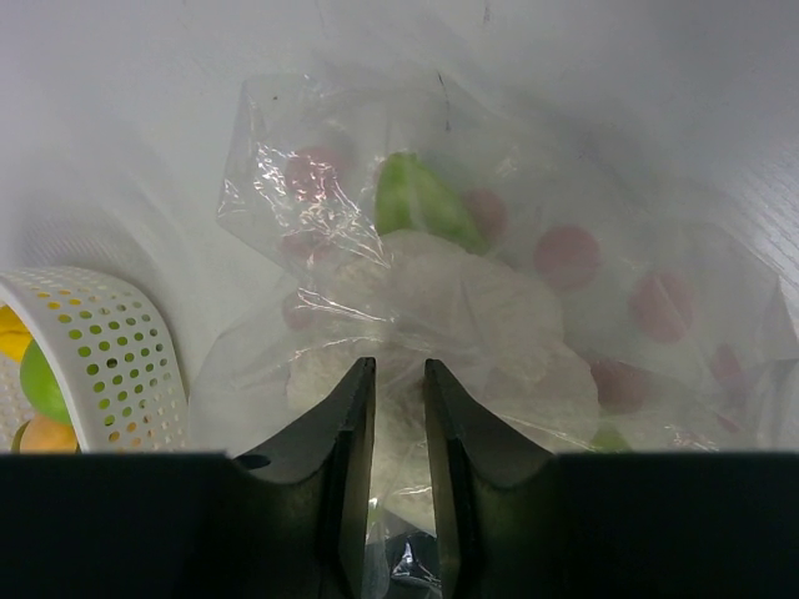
Operator: Looking down the gripper's axis, how far ahead of the tips is the green apple at (40, 387) (centimetres)?
Robot: 8.0
Operator: Looking down the gripper's axis, how far ahead of the tips is the basket at (104, 340) (centimetres)?
Robot: 9.7
Operator: Would you need to slide right to line up with the green apple at (40, 387)? (Y/N)
Robot: N.
